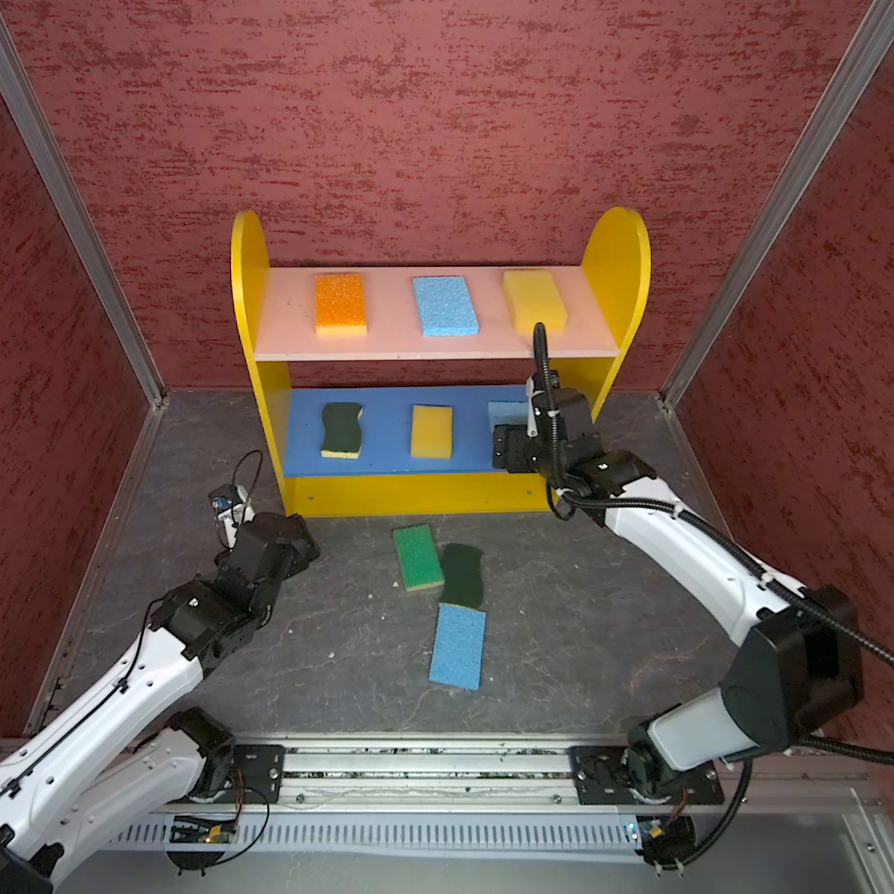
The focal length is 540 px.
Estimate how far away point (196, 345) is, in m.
1.185
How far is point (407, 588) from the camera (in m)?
0.936
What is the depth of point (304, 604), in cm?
92.7
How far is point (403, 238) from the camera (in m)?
0.969
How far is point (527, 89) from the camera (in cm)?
78.4
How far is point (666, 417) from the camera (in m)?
1.244
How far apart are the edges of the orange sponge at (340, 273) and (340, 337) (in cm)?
11.6
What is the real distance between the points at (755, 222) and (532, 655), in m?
0.839
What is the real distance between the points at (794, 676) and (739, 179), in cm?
81.7
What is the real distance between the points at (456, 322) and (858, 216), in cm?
60.8
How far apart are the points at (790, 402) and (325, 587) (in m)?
0.853
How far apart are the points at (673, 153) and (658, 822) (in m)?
0.992
